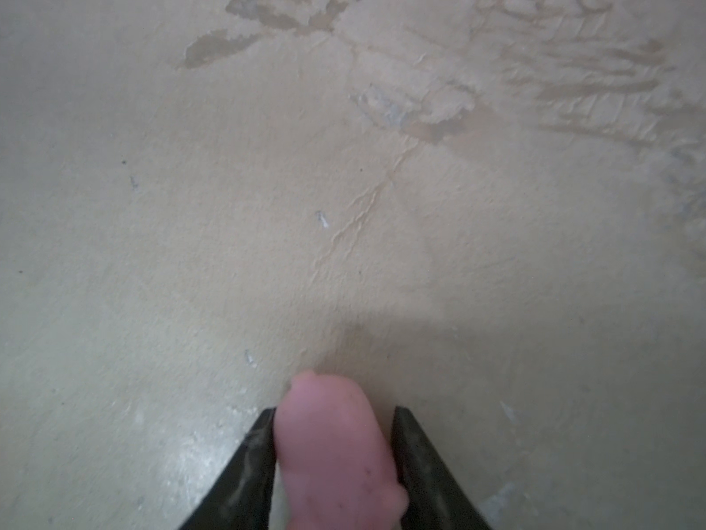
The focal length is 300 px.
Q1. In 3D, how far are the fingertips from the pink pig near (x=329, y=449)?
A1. 14 millimeters

